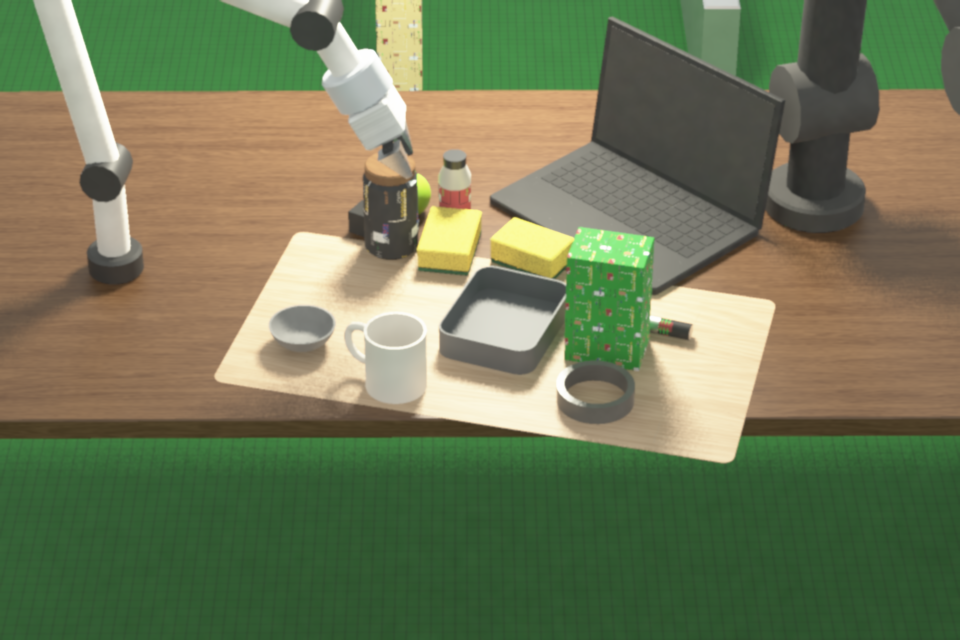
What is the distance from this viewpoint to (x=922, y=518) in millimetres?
3702

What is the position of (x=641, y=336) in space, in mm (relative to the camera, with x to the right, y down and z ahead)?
(194, 20, 2952)

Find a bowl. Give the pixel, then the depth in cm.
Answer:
(302, 327), 303.7 cm

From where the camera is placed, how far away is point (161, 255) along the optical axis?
3174mm

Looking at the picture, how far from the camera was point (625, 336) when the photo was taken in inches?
116.10

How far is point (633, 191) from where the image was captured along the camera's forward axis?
10.744 ft

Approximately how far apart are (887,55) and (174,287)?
7.022 ft

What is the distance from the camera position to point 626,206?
127.77 inches

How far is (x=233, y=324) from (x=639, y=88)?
25.57 inches

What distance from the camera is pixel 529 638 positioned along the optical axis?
348.9 centimetres

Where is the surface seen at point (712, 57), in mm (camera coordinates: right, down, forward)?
(431, -487, 4565)

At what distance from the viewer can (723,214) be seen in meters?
3.230

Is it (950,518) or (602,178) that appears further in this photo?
(950,518)

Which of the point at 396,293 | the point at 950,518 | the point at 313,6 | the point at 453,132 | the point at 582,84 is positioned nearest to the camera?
the point at 313,6

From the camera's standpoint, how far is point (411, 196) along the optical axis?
311.8cm

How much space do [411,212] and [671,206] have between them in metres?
0.359

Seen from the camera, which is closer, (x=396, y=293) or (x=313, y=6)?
(x=313, y=6)

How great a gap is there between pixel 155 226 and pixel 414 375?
51.0cm
